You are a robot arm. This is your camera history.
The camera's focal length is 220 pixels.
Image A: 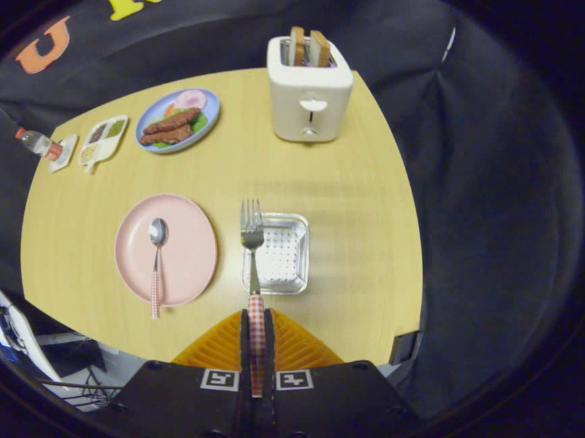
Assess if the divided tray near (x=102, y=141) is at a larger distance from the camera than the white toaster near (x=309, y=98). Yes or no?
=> Yes.
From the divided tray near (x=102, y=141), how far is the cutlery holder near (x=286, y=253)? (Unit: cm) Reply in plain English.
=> Straight-line distance, the divided tray near (x=102, y=141) to the cutlery holder near (x=286, y=253): 54.6 cm.
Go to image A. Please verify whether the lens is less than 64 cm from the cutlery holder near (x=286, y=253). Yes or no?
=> Yes.
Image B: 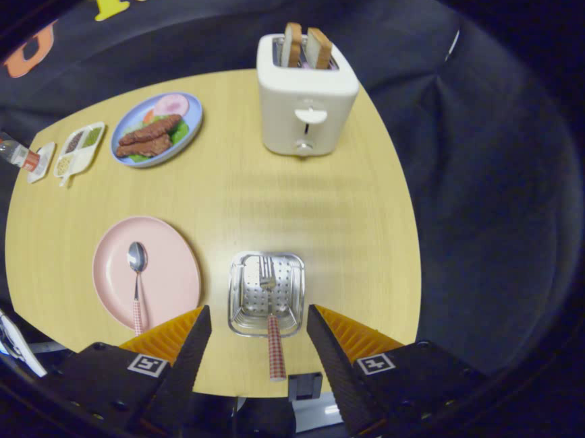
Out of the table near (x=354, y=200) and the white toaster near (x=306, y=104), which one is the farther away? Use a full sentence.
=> Of the table near (x=354, y=200) and the white toaster near (x=306, y=104), the camera is farther from the table.
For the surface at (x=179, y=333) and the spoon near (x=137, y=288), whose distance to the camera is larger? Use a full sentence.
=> For the surface at (x=179, y=333) versus the spoon near (x=137, y=288), the deeper object is the spoon near (x=137, y=288).
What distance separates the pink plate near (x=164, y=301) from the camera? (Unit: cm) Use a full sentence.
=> From the lens, the pink plate near (x=164, y=301) is about 26.4 cm away.
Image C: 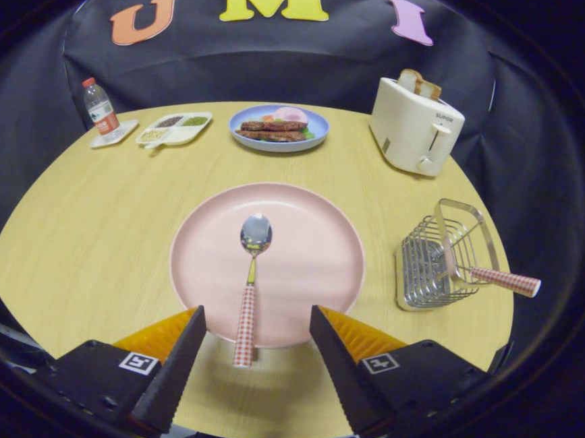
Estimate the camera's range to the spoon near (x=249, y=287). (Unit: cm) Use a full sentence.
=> In this image, the depth of the spoon near (x=249, y=287) is roughly 18.8 cm.
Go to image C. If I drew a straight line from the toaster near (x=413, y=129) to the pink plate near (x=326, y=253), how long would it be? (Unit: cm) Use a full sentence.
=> The vector from the toaster near (x=413, y=129) to the pink plate near (x=326, y=253) has a length of 28.0 cm.
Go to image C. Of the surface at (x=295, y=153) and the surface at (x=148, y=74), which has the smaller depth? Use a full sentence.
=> From the camera's viewpoint, the closer of the surface at (x=295, y=153) and the surface at (x=148, y=74) is the surface at (x=295, y=153).
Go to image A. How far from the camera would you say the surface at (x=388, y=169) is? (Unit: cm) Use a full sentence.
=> Measured from the camera, the surface at (x=388, y=169) is 38.9 cm away.
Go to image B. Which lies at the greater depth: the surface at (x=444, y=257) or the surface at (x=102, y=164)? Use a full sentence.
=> Of the surface at (x=444, y=257) and the surface at (x=102, y=164), the more distant from the viewpoint is the surface at (x=444, y=257).
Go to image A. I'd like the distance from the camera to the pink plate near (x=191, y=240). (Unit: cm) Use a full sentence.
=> Seen from the camera, the pink plate near (x=191, y=240) lies at a depth of 32.9 cm.
